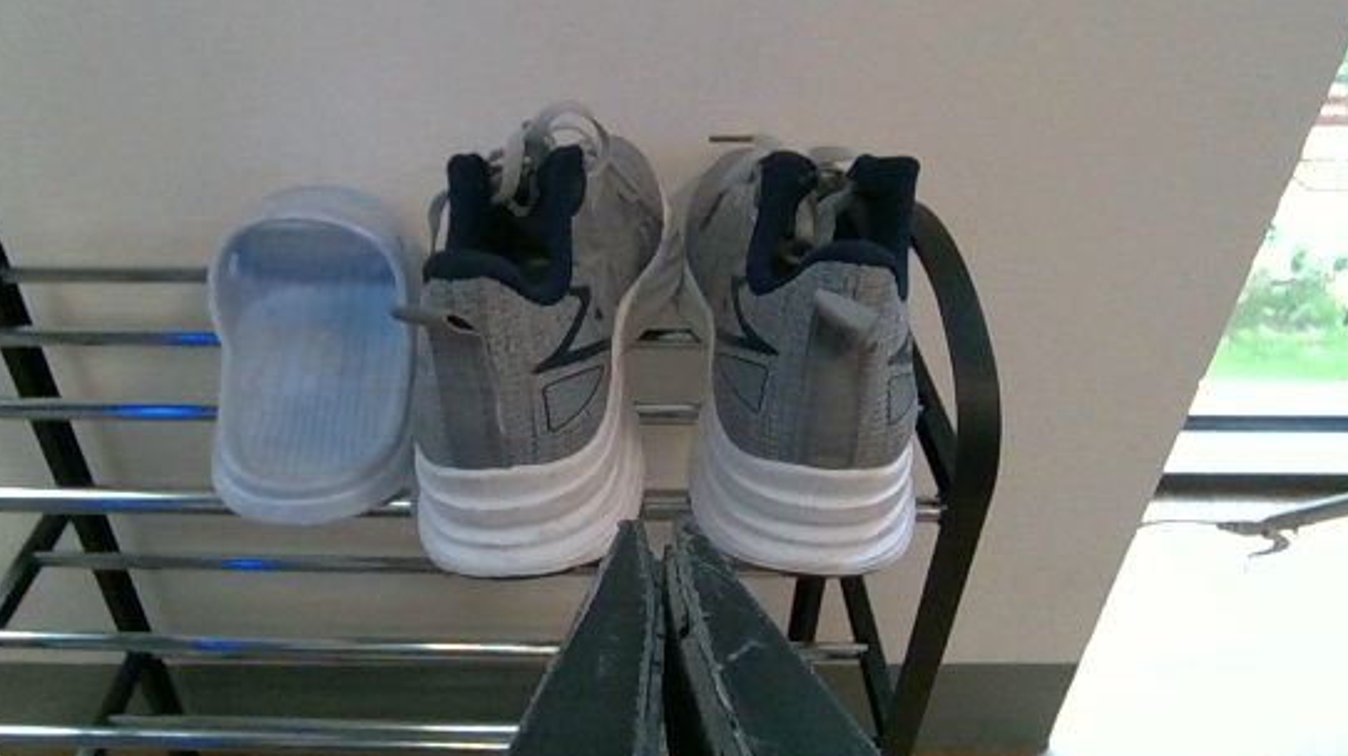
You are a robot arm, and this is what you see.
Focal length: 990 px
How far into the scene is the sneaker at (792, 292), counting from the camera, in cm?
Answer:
29.8 centimetres
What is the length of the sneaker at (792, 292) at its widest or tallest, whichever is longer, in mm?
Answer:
149 millimetres
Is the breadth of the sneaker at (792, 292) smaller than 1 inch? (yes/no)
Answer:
No
